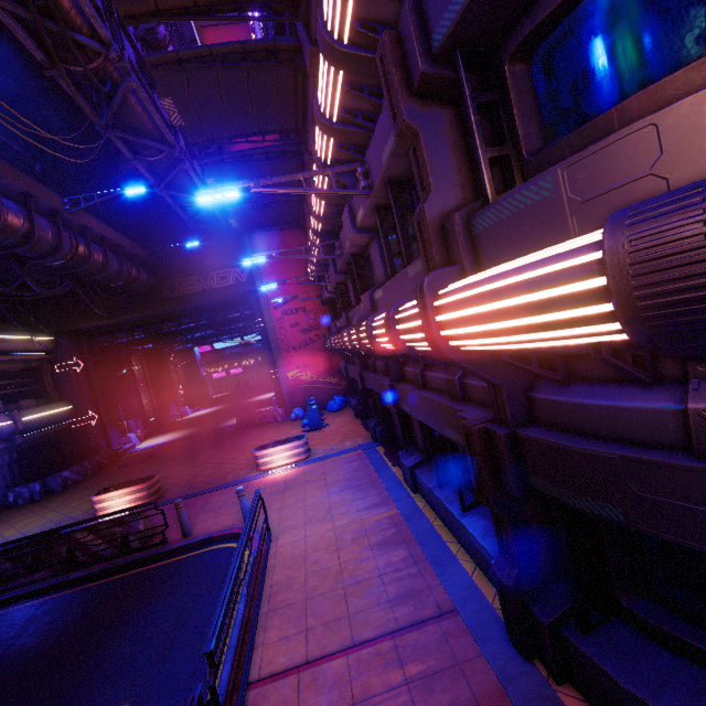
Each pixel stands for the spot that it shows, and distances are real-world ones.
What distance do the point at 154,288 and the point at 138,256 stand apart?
282 cm

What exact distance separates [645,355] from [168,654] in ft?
27.2

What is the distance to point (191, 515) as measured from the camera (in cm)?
1143

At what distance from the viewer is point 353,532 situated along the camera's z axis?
323 inches

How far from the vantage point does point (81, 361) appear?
83.4 feet

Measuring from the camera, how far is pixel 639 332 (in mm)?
2047

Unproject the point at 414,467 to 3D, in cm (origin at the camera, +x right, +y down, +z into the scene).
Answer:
(161, 300, 928)

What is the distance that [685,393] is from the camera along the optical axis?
8.72ft

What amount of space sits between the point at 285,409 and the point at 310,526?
17.2m

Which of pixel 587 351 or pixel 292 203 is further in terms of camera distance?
pixel 292 203

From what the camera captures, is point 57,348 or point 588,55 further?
point 57,348

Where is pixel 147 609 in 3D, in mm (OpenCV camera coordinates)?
(-4371, 5449, 7500)

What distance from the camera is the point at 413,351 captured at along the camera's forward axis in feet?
18.1

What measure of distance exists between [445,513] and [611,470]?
5.01 meters

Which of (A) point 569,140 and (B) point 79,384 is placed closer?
(A) point 569,140

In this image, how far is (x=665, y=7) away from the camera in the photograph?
8.55 ft

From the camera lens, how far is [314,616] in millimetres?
5941

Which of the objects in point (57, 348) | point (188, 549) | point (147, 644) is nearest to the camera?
point (147, 644)

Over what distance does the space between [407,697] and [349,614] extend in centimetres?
167

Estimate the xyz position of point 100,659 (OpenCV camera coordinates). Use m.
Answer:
(-4.57, 5.55, 6.40)

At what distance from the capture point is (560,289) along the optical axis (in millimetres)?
2340

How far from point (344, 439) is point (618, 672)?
42.0 ft

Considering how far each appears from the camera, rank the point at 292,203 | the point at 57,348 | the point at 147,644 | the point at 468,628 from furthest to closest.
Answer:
the point at 57,348
the point at 292,203
the point at 147,644
the point at 468,628
